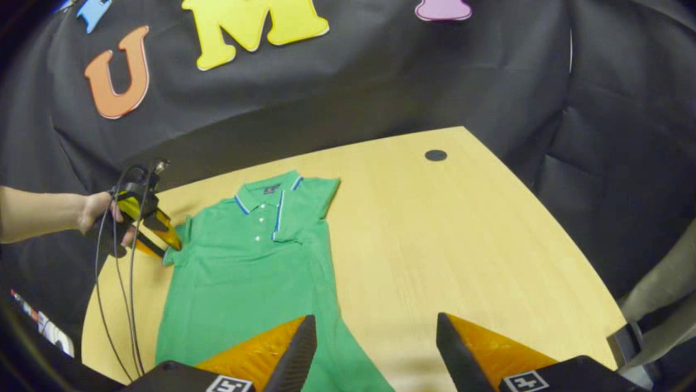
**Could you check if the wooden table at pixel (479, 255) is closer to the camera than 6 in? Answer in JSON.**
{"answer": false}

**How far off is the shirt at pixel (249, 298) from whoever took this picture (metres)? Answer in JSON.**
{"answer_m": 0.376}

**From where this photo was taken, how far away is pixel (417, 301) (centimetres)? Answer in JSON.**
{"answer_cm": 32.2}

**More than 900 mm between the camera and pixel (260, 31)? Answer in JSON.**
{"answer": false}

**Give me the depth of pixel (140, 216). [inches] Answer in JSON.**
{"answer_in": 15.8}

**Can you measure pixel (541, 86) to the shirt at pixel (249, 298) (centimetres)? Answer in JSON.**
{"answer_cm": 93.2}

